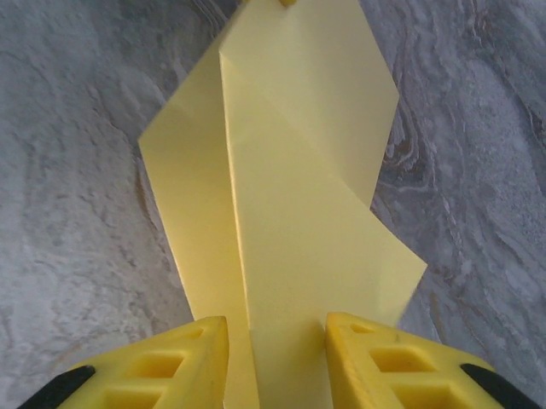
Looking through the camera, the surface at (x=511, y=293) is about 166 millimeters away.
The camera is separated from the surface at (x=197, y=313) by 109 millimeters.
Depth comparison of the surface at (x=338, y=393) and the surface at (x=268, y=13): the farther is the surface at (x=268, y=13).
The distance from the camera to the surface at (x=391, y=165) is 166 millimeters.
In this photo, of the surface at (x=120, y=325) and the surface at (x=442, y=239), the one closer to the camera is the surface at (x=120, y=325).
